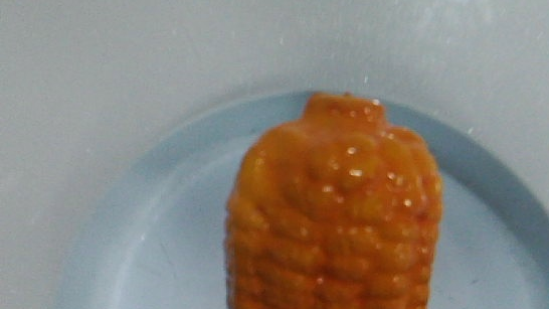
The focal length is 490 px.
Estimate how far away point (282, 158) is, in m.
0.089
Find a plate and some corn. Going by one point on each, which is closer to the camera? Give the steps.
Plate: at (144, 267), depth ≈ 18.6 cm
Corn: at (336, 208), depth ≈ 8.6 cm
Compare the depths: 8.6 < 18.6
Closer to the camera: corn
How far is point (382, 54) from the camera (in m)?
0.185
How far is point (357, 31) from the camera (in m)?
0.186
